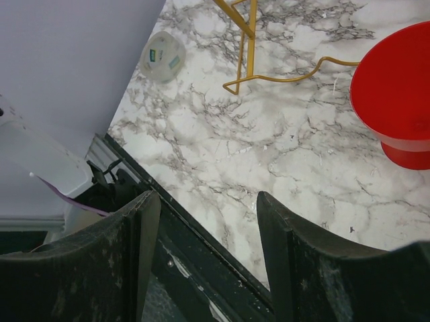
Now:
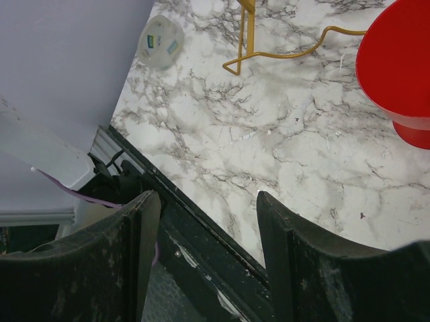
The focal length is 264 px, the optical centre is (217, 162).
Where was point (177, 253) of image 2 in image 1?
[169, 263]
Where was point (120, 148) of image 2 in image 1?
[116, 157]
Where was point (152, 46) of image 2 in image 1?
[153, 60]
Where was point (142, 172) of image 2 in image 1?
[138, 182]
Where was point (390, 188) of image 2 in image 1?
[378, 205]
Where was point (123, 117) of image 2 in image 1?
[121, 126]
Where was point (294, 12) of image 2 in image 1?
[292, 37]
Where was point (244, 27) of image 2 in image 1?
[244, 48]
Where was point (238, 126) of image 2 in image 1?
[235, 140]
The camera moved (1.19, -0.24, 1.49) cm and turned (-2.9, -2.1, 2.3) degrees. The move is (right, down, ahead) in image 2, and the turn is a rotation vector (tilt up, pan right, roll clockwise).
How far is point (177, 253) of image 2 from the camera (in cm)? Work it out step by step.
Match in image 1: (169, 263)
Lens distortion: small
Without the rotation = (169, 263) rotated by (2.9, 2.1, -2.3) degrees = (183, 249)
Disparity in x = 183 - 177 = 6 px, too small to triangulate
Depth ~ 50.1 cm
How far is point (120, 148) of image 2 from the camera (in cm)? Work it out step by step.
Match in image 1: (116, 157)
Lens distortion: small
Without the rotation = (116, 157) rotated by (2.9, 2.1, -2.3) degrees = (126, 148)
Disparity in x = 126 - 120 = 6 px, too small to triangulate
Depth ~ 68.7 cm
